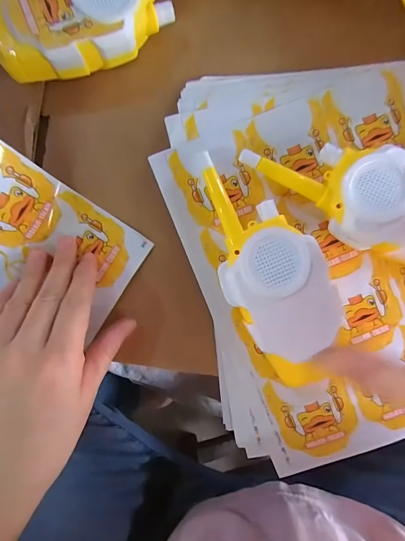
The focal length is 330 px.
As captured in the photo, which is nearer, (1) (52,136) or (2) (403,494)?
(1) (52,136)

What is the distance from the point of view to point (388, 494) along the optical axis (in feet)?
1.016

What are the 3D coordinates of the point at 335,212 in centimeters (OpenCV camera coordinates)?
(9.0, -4.0, 22.3)

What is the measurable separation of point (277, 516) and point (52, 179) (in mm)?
334

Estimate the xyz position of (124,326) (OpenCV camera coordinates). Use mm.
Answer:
(-56, 40, 237)

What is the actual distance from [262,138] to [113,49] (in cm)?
12.0

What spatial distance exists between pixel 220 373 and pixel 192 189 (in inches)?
5.44

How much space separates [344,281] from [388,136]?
0.113 meters

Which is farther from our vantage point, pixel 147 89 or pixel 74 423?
pixel 147 89

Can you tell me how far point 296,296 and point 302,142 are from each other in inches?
4.67

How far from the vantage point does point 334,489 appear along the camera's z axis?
12.88 inches

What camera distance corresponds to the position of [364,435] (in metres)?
0.244

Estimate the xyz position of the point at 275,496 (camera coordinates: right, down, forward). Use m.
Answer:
(0.069, 0.213, 0.310)

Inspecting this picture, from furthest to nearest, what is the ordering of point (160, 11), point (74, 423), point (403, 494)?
point (403, 494) > point (160, 11) > point (74, 423)

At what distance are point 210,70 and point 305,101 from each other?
7.9 centimetres

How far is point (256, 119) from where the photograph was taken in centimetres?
24.3

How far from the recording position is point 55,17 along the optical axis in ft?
0.705

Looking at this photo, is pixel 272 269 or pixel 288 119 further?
pixel 288 119

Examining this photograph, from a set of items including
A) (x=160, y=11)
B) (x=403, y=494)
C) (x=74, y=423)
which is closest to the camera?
(x=74, y=423)

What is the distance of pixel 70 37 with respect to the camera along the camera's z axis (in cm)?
21.4

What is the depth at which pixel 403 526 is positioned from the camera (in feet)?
0.993

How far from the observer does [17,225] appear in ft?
0.747

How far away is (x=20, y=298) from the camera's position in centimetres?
21.8
